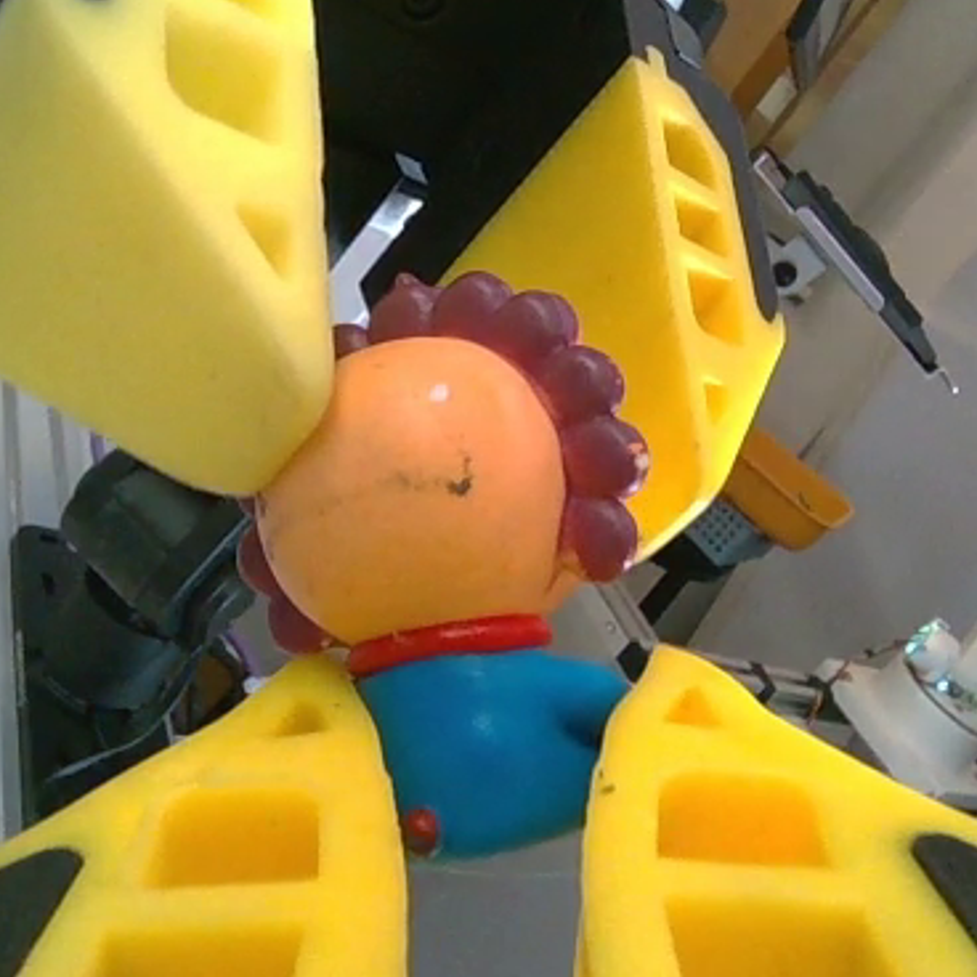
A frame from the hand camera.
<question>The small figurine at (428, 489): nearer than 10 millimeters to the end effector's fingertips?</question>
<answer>no</answer>
